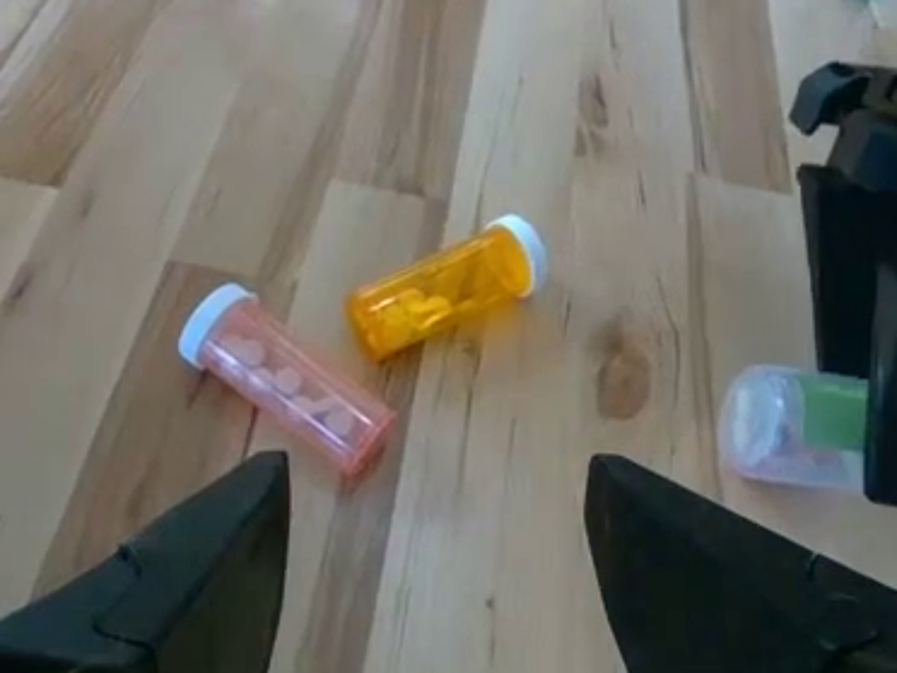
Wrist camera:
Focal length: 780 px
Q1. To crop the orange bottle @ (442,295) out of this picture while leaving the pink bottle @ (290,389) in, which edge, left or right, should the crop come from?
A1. Right

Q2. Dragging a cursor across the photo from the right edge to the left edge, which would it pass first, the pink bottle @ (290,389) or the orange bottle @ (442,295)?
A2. The orange bottle

